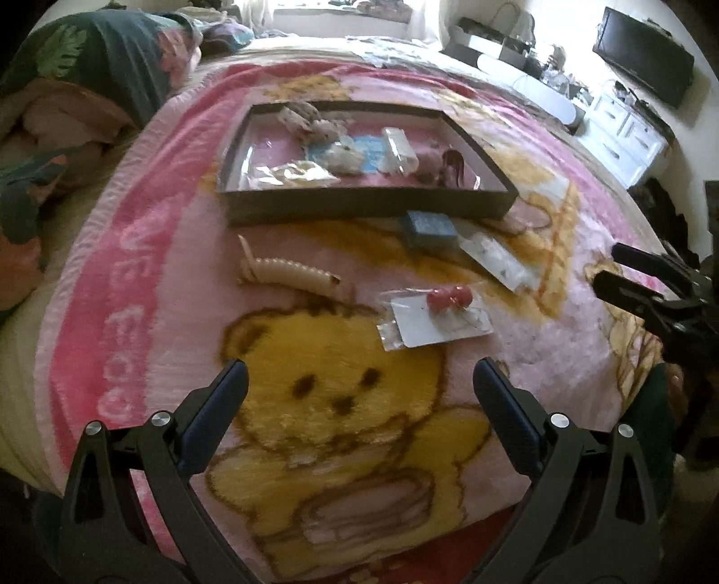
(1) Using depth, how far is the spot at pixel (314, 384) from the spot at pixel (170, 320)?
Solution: Around 4.5 inches
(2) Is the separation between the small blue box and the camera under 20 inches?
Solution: Yes
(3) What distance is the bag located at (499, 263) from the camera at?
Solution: Around 8.8 inches
